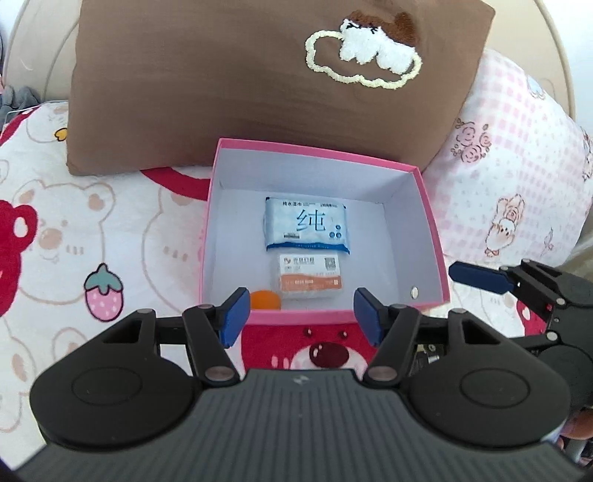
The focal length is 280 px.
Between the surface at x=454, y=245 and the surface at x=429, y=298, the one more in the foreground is the surface at x=429, y=298.
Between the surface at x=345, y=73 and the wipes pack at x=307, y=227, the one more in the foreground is the surface at x=345, y=73.
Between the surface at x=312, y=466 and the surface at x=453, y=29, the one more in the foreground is the surface at x=312, y=466.
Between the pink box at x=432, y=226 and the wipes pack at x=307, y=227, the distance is 7 in.
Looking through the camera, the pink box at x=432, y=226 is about 13 in away.
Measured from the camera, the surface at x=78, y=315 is 10 in away.
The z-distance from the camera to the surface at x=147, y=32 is 10 in.
